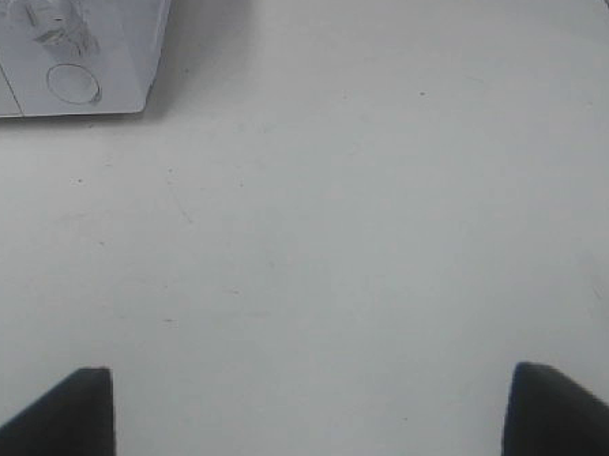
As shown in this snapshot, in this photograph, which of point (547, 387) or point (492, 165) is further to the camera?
point (492, 165)

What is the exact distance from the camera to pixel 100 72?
1.618 feet

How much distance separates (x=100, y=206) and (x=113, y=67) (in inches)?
3.93

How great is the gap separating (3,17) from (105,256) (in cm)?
17.2

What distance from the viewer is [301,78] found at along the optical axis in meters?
0.567

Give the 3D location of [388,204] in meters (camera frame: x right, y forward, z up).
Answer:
(0.058, 0.470, 0.016)

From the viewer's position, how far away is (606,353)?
387mm

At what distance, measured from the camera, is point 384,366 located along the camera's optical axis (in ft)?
1.267

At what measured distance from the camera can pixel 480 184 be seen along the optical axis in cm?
47.9

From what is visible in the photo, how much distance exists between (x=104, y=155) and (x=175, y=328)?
17.1 cm

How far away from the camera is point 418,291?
42.0 cm

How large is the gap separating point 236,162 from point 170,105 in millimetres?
89

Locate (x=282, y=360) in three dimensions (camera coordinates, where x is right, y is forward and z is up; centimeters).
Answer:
(-1.3, 39.2, -7.6)

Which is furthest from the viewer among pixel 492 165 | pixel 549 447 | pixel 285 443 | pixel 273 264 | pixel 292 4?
pixel 292 4

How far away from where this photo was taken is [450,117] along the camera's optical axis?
20.76 inches

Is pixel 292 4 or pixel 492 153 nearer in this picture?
pixel 492 153

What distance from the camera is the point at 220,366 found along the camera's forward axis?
39.2 centimetres

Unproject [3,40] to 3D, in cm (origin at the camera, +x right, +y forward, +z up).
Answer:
(-20.5, 47.1, 12.8)

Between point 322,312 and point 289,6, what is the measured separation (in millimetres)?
343

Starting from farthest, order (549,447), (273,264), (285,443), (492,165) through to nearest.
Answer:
1. (492,165)
2. (273,264)
3. (285,443)
4. (549,447)

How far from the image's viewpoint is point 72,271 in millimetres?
443

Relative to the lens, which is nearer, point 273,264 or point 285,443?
point 285,443

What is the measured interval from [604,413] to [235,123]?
1.507 ft
